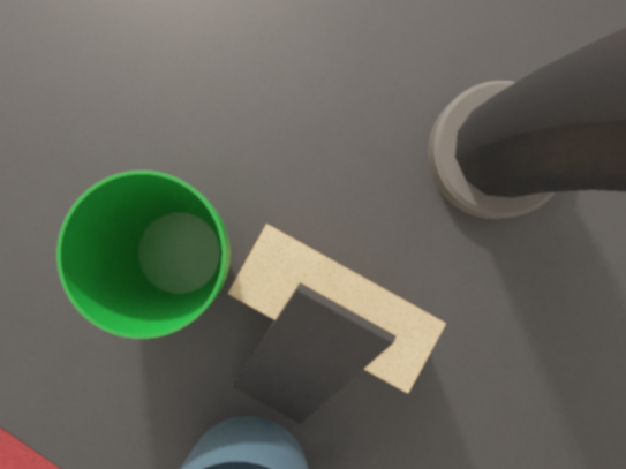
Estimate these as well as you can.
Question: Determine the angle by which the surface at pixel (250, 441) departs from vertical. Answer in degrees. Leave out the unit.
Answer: 1

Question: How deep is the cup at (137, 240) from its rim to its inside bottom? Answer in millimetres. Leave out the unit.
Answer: 109

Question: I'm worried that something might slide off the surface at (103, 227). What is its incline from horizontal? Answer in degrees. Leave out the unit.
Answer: 84

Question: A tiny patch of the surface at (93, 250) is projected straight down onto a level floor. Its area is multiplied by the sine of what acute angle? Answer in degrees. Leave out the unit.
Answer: 5

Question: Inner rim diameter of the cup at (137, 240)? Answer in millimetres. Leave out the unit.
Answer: 79

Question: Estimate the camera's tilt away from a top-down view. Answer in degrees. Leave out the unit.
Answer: 3

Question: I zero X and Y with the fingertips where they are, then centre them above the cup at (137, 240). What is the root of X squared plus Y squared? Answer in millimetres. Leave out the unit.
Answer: 92

